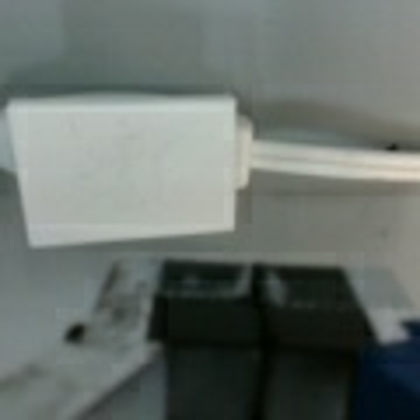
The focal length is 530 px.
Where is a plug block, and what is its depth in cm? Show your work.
Pixel: (127, 166)
Edges: (18, 173), (249, 159)
Size in pixels = √((249 - 18)² + (173 - 159)²) = 231 px
True size ≈ 4.9 cm
Depth = focal length · true size / size in pixels = 530 · 4.9 / 231 = 11.2 cm
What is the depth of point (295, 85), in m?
0.127
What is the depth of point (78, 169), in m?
0.106
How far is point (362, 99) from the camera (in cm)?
12.9
